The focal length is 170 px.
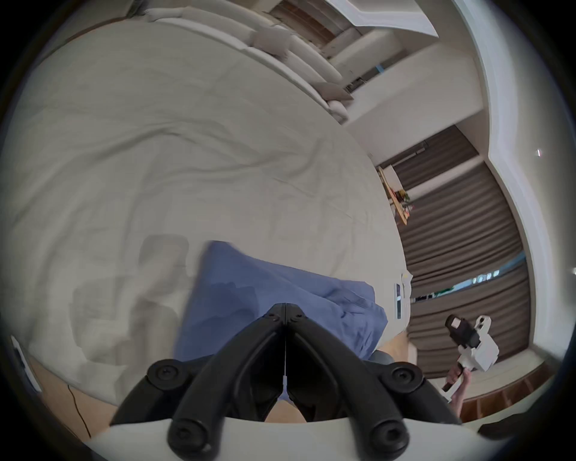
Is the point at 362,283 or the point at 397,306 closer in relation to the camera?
the point at 362,283

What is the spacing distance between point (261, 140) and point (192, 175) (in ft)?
0.534

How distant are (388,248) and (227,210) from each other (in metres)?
0.662

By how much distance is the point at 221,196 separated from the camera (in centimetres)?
20.3

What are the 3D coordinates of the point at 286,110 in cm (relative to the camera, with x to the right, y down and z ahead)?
(-0.6, -34.4, 40.8)

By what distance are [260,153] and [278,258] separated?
0.590 feet

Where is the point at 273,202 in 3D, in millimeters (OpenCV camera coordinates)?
(-23, -45, 262)

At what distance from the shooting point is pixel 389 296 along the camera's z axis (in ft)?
1.685

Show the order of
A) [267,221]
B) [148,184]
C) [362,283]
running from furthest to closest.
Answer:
[362,283] > [267,221] > [148,184]

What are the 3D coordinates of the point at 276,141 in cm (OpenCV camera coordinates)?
(-2.4, -18.3, 31.8)

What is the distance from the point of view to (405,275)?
702 mm

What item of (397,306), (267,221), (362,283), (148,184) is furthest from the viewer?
(397,306)

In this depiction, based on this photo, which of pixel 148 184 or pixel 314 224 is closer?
pixel 148 184

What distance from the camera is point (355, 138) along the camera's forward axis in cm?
175.1

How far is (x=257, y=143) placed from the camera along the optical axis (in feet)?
0.905

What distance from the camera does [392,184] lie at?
1.730 metres

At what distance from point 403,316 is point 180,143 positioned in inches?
35.21

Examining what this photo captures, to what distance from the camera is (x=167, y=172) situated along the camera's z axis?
0.156 meters

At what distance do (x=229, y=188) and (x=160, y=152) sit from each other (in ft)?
0.339

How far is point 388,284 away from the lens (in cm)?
52.6

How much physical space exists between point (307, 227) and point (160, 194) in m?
0.235

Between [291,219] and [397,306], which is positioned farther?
[397,306]

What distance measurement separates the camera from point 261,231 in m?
0.232
